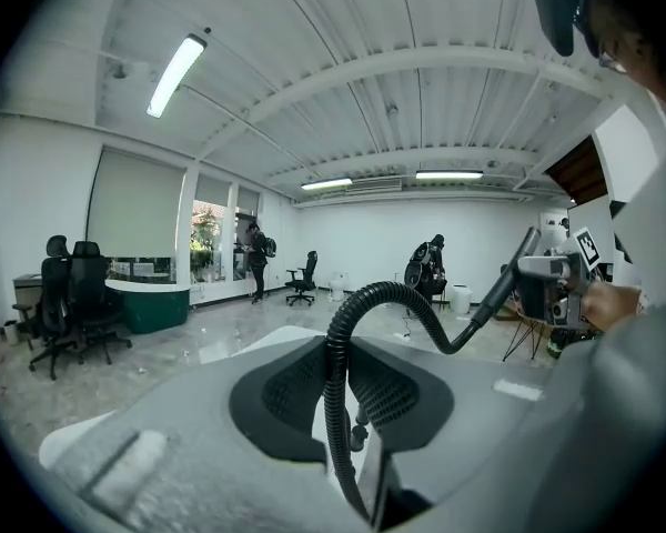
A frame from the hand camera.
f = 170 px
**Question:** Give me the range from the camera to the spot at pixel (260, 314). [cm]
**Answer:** 274.2

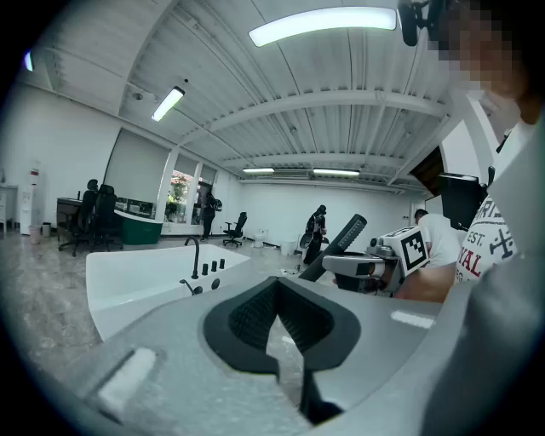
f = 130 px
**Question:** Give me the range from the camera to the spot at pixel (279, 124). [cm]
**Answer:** 214.9

